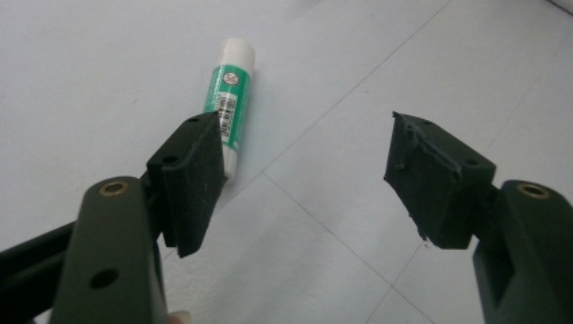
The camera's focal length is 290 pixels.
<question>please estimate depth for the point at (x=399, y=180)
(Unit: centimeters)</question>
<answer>Relative to the camera, the point at (x=399, y=180) sits at a depth of 10.4cm.</answer>
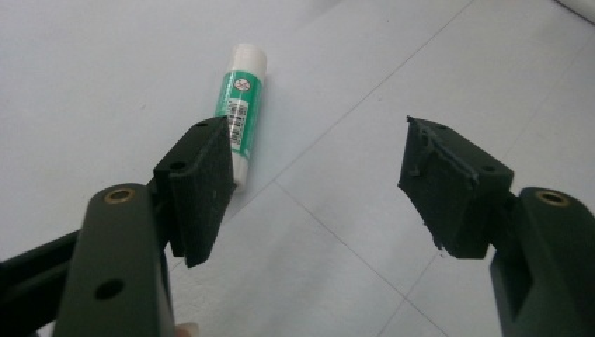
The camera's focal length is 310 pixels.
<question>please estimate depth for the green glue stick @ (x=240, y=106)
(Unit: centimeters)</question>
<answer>Relative to the camera, the green glue stick @ (x=240, y=106) sits at a depth of 17.2cm.</answer>
